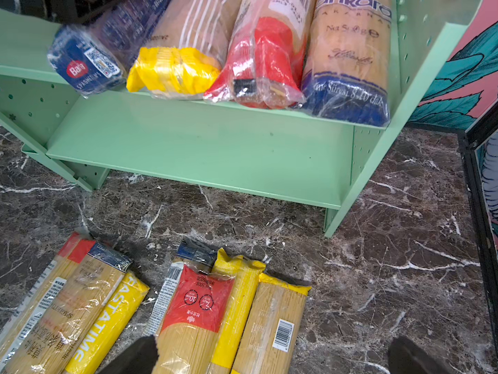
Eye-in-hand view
Which side should the gripper move toward to decrease its distance from the yellow pack at 119,309?
A. left
B. right
Answer: A. left
For moving the yellow pack at 119,309 to the red pack at 258,80, state the direction in the image: up or down.
A. down
B. up
Answer: B. up
To place the red pack at 258,80 at the yellow pack at 119,309, which direction across the image would it travel, left or right?
A. right
B. left
Answer: B. left
hey, quick one: if someone slid the yellow pack at 119,309 over to the red pack at 258,80, would it be getting closer to the camera or farther from it?
A. closer
B. farther
Answer: A. closer
